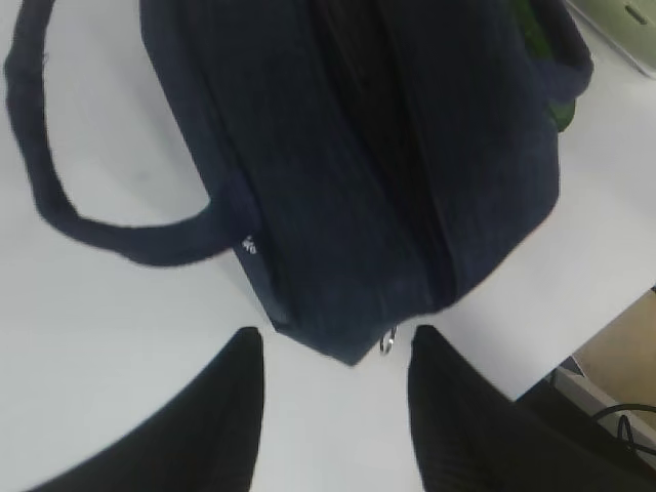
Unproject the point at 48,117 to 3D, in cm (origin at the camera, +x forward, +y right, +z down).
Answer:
(32.3, -17.7, -7.1)

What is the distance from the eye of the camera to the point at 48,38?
327mm

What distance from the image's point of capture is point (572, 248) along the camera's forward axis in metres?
0.375

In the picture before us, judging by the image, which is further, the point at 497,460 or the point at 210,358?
the point at 210,358

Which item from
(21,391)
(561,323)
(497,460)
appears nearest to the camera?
(497,460)

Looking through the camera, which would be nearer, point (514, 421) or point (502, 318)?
point (514, 421)

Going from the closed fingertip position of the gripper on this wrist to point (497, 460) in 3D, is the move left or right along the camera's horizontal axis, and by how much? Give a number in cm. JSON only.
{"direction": "right", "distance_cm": 2.0}

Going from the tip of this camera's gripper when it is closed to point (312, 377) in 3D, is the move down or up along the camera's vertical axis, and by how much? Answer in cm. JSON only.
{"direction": "down", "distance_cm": 6.3}

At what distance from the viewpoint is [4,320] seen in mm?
309

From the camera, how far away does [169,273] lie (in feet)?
1.073

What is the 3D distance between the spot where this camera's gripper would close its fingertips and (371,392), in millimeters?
236

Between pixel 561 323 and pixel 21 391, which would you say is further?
pixel 561 323

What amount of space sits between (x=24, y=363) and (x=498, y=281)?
315 mm

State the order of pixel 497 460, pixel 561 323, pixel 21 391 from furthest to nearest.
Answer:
pixel 561 323 > pixel 21 391 > pixel 497 460

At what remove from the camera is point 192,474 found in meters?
0.065

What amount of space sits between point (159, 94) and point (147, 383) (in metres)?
0.187

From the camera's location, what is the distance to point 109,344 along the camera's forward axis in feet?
1.041

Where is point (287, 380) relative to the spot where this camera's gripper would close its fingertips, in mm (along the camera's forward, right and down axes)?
(214, -29, 65)

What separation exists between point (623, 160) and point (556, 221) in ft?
0.245

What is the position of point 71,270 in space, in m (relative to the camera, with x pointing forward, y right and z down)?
(0.317, -0.160, 0.025)

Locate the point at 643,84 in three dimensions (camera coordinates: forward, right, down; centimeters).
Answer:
(39.5, 24.5, -11.3)

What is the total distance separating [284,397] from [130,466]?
0.278 meters

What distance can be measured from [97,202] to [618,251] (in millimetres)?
370

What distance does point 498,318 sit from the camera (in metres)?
0.362

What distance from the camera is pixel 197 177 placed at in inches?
13.18

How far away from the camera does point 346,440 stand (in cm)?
33.7

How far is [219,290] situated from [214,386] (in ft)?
0.813
